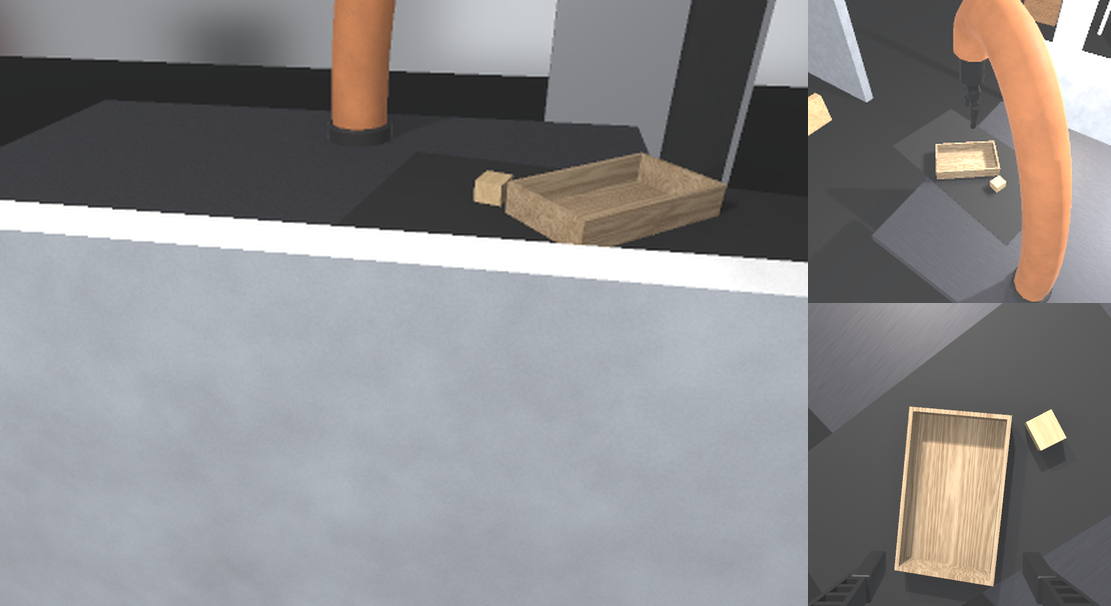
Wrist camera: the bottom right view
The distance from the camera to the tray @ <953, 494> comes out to 0.361 m.
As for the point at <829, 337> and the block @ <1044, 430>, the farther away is the point at <829, 337>.
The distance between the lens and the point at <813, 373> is 0.383 m.
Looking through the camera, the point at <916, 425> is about 0.354 m away.
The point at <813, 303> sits 0.380 m from the camera.
